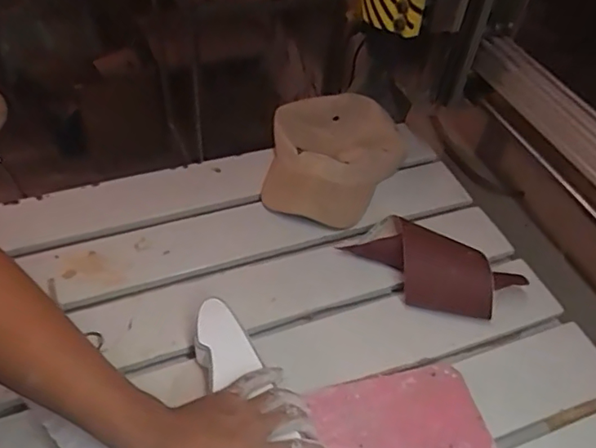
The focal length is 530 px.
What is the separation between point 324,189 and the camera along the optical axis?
73.5cm

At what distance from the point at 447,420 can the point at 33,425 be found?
0.423 m

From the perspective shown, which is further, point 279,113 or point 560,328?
point 279,113

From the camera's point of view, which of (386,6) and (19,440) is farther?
(386,6)

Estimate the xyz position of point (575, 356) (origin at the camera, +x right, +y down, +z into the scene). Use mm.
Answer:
(337, 160, 644)

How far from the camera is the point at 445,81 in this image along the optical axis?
0.726 m

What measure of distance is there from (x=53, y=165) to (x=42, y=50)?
1.243 ft

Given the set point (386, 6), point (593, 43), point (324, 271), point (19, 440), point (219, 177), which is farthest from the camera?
point (593, 43)

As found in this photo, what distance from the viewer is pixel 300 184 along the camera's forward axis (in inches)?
29.22

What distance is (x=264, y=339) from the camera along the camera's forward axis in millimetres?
607

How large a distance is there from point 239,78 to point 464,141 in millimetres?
1048

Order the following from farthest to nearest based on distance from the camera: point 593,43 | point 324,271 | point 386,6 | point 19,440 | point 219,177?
point 593,43 > point 219,177 > point 324,271 > point 386,6 > point 19,440

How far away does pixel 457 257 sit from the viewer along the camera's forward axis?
63.5cm

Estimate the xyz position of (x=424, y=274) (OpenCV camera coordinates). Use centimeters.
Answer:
(15.2, 6.1, 64.0)

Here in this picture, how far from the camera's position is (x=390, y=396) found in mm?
570

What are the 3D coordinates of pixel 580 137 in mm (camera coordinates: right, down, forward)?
(304, -93, 571)

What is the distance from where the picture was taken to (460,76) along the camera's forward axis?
28.03 inches

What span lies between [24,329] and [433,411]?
0.403 metres

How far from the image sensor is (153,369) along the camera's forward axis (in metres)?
0.589

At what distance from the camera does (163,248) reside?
685 mm

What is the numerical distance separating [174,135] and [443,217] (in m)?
1.288

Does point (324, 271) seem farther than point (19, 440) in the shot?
Yes

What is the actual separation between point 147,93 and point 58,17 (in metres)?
0.346
